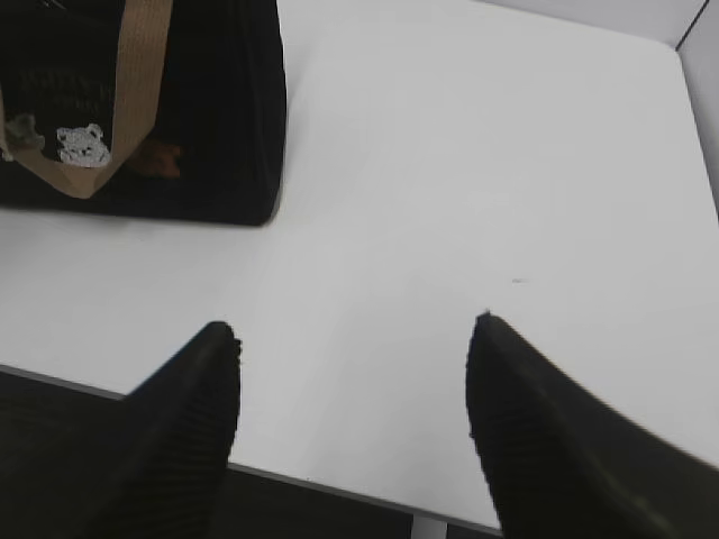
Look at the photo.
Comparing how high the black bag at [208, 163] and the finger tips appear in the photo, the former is higher.
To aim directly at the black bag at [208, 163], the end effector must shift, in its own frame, down.
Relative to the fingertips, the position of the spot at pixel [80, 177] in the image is higher.
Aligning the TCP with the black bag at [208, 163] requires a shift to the left.
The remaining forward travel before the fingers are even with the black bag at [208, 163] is 289 mm.
